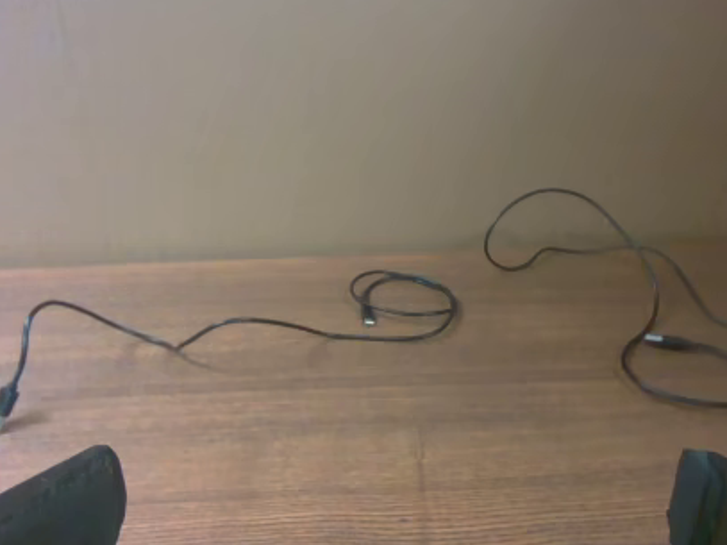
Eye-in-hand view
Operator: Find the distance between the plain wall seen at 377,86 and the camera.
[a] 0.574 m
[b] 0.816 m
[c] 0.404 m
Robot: [a]
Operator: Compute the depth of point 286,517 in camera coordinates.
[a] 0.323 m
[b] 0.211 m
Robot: [a]
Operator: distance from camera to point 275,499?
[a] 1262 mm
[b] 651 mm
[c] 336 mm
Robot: [c]
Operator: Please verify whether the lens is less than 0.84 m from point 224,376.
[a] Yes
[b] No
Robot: [a]
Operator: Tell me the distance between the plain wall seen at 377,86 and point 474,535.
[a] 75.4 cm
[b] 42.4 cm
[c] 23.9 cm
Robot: [b]
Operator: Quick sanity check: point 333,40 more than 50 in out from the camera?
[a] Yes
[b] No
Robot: [b]
